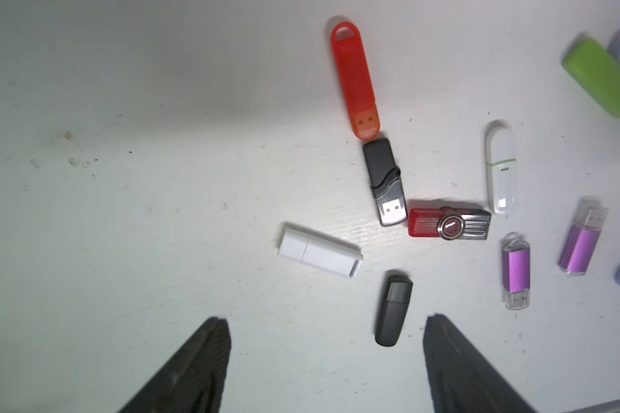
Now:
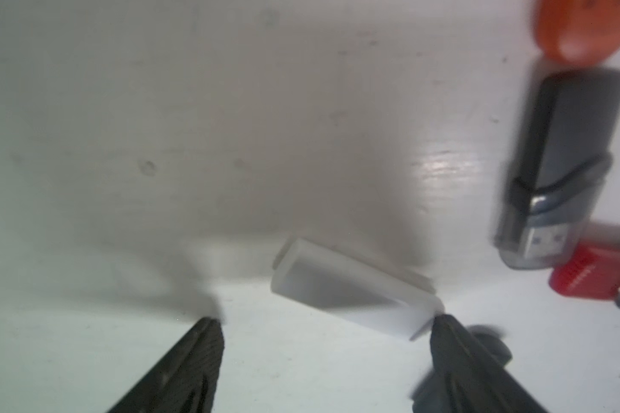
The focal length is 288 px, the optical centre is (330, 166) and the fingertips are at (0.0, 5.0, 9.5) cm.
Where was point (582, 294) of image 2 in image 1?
[423, 235]
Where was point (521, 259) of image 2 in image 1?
[384, 220]
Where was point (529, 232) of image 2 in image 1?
[382, 206]
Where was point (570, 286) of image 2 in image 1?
[415, 231]
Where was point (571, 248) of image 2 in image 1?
[408, 212]
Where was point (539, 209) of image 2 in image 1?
[379, 194]
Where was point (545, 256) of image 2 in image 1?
[400, 219]
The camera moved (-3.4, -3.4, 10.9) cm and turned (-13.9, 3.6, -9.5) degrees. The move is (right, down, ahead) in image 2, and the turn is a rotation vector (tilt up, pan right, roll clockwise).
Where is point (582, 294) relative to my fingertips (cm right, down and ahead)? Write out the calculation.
Match in image 1: (423, 235)
Lens distortion: small
With the camera's turn undone = (423, 235) rotated by (13.9, -3.6, 9.5) degrees = (394, 176)
Disparity in x = 394 - 582 = -188 px
Pixels from centre = 394 - 330 = 64 px
Depth = (focal length × move right - pixels from centre × move ahead) / disparity = (288 × (-3.4) - 64 × 10.9) / (-188) = (-979.2 - 697.6) / (-188) = -1676.8 / (-188) = 8.9 cm
Right of the camera ≈ 7.8 cm
Down from the camera ≈ 3.7 cm
Offset = (right, down, depth) - fingertips = (7.8, 3.7, 8.9) - (0.0, 5.0, 9.5) = (7.8, -1.3, -0.6) cm
Between the fingers? no
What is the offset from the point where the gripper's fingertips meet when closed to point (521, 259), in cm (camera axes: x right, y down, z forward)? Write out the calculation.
Match in image 1: (384, 220)
Lens distortion: small
With the camera's turn undone = (384, 220) rotated by (13.9, -3.6, 9.5) degrees = (361, 156)
Disparity in x = 361 - 521 = -160 px
Pixels from centre = 361 - 330 = 31 px
Depth = (focal length × move right - pixels from centre × move ahead) / disparity = (288 × (-3.4) - 31 × 10.9) / (-160) = (-979.2 - 337.9) / (-160) = -1317.1 / (-160) = 8.2 cm
Right of the camera ≈ 5.5 cm
Down from the camera ≈ 2.5 cm
Offset = (right, down, depth) - fingertips = (5.5, 2.5, 8.2) - (0.0, 5.0, 9.5) = (5.5, -2.5, -1.3) cm
Between the fingers? no
